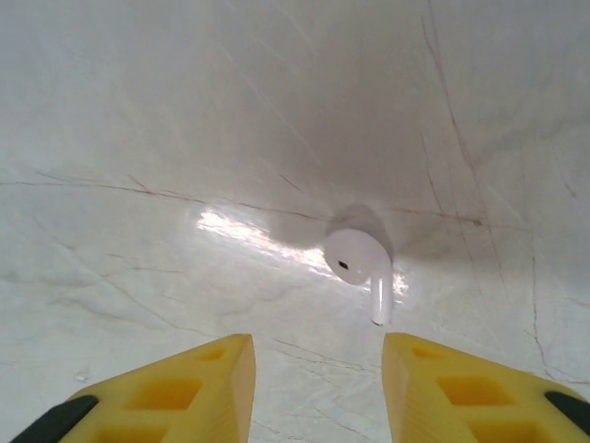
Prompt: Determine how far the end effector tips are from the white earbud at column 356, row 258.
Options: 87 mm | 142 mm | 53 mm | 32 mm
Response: 32 mm

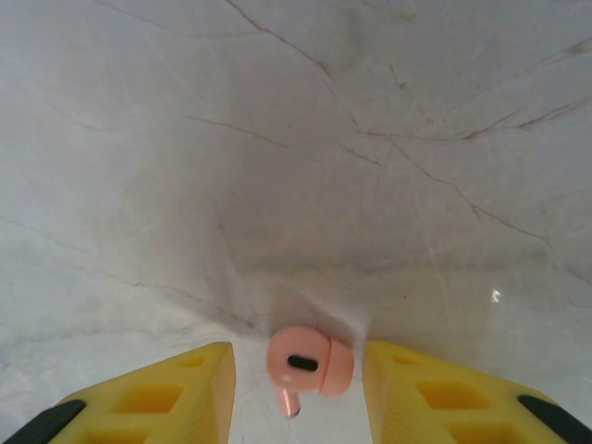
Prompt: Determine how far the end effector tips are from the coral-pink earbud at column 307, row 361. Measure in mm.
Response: 8 mm

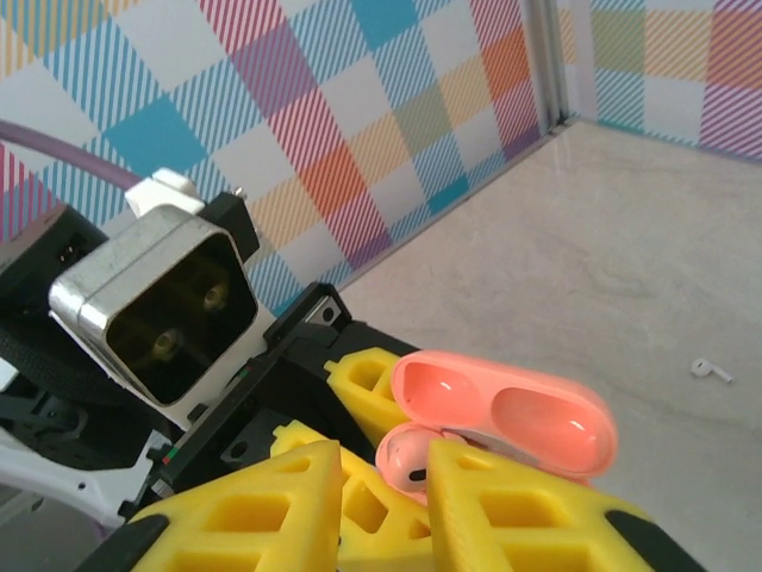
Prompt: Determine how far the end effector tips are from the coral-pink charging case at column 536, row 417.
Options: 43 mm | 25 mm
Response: 43 mm

